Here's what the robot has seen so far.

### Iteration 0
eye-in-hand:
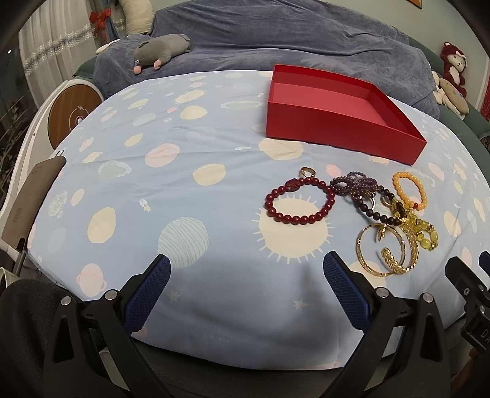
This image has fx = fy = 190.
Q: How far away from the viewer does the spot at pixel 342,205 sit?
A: 16.9cm
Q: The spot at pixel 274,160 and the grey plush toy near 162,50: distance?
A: 107.4cm

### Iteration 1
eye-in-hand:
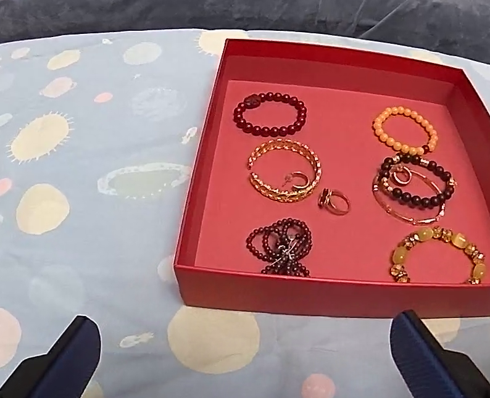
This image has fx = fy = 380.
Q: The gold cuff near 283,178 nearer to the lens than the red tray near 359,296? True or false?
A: false
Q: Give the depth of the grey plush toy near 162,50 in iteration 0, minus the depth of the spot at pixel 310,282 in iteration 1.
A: 55.5cm
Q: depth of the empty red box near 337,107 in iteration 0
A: 30.1cm
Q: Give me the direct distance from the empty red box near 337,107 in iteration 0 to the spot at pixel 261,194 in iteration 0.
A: 26.5cm
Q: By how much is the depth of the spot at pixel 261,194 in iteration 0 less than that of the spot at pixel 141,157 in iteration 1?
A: 12.1cm
